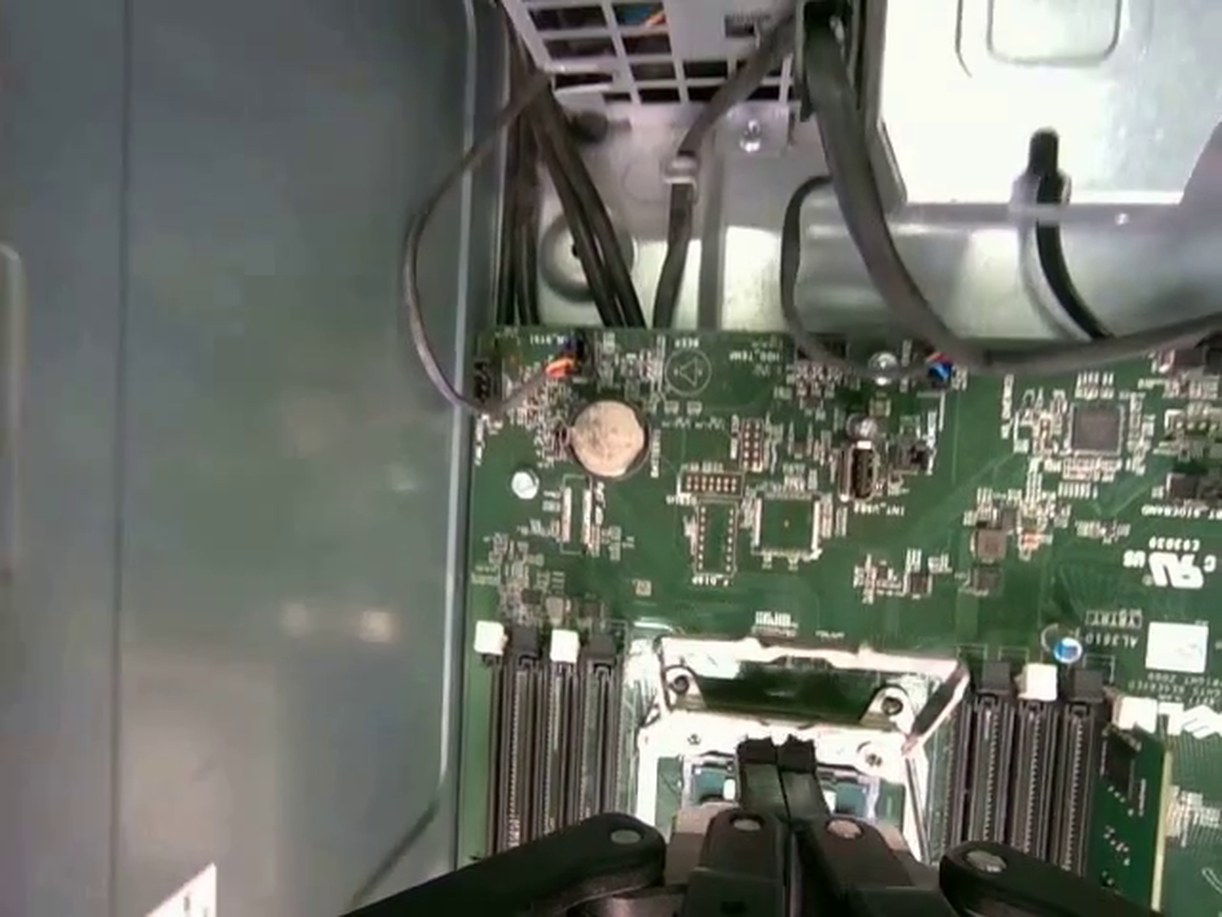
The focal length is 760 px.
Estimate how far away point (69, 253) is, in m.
0.088
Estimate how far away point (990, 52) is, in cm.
11.2
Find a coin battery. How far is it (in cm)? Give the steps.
Pixel: (608, 436)
Edge pixels: (580, 408), (637, 465)
Size in the image = sqrt((637 - 580)**2 + (465 - 408)**2) = 81 px
Actual size ~ 2.1 cm
Depth = focal length * actual size / size in the image = 760 * 2.1 / 81 = 19.7 cm
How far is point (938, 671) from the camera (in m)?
0.193
